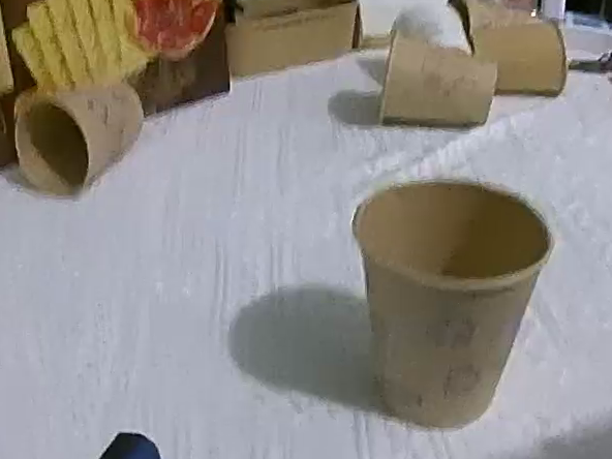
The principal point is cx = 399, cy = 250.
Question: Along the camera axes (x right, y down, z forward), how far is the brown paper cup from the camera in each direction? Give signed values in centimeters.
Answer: [1.8, 1.2, 21.1]

